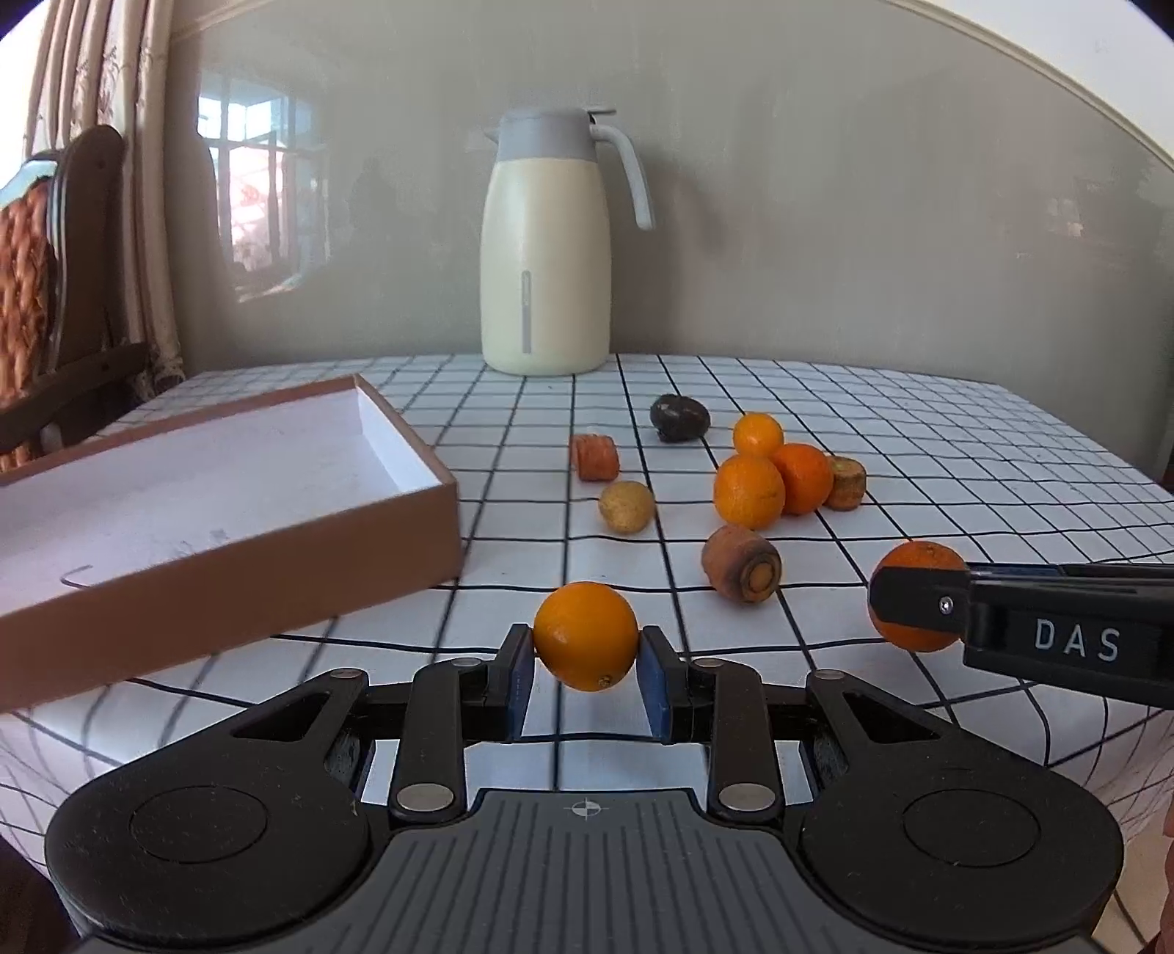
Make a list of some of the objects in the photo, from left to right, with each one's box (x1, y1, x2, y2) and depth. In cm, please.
1. brown cardboard box: [0, 377, 462, 712]; 24.0 cm
2. cream thermos jug: [480, 109, 654, 376]; 47.1 cm
3. small potato: [598, 481, 656, 535]; 26.1 cm
4. dark avocado: [649, 393, 710, 443]; 36.7 cm

